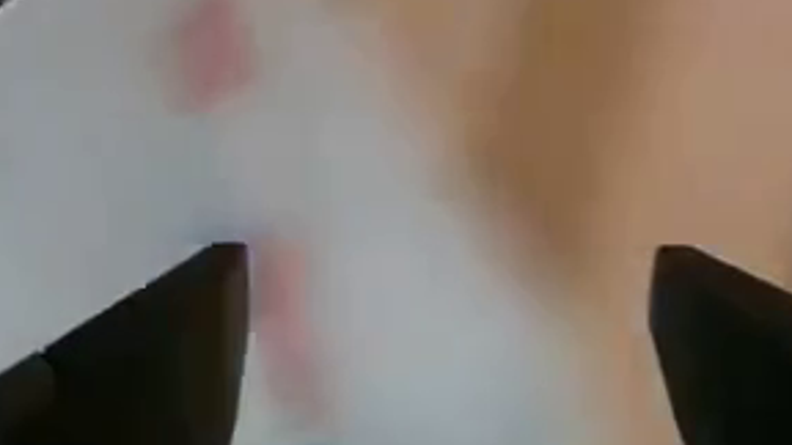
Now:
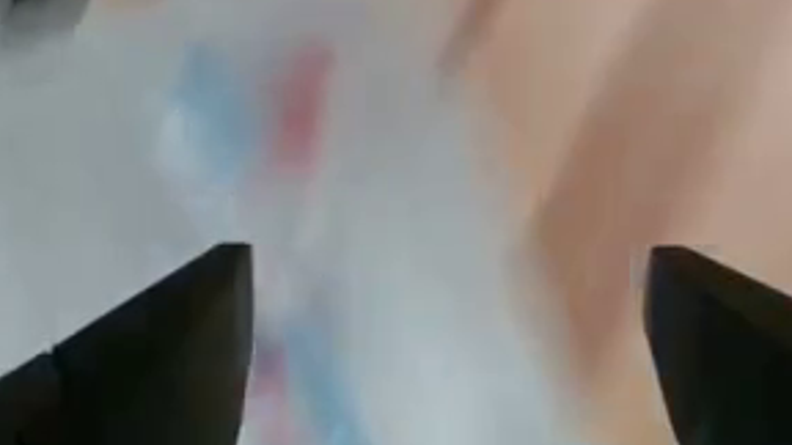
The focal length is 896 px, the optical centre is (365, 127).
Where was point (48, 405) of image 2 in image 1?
on the gripper
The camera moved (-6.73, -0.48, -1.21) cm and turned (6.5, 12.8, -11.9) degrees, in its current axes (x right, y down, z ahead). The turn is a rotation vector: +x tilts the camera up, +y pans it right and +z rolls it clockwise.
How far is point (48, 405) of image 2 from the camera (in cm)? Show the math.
Match in image 1: it moves with the camera, so can't triangulate
Estimated depth ~ 6.5 cm
